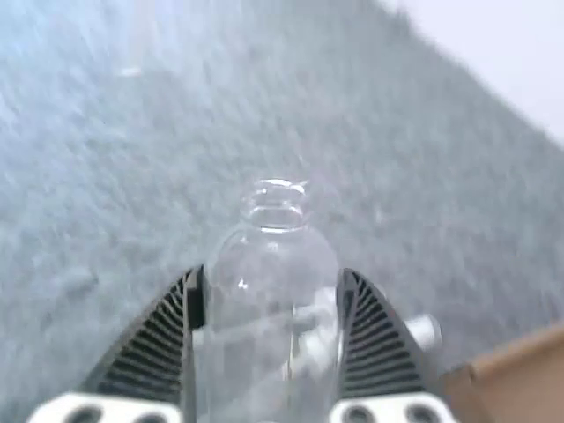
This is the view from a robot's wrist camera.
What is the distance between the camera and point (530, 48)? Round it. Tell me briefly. Measured from the camera, point (530, 48) is 14 in away.
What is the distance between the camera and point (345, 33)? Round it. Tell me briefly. Measured from the camera, point (345, 33) is 17 in away.
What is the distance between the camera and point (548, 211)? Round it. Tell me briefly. Measured from the camera, point (548, 211) is 13 in away.
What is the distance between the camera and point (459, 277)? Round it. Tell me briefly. Measured from the camera, point (459, 277) is 11 in away.
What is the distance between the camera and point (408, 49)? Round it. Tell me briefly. Measured from the camera, point (408, 49) is 17 in away.
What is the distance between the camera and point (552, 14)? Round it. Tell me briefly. Measured from the camera, point (552, 14) is 13 in away.
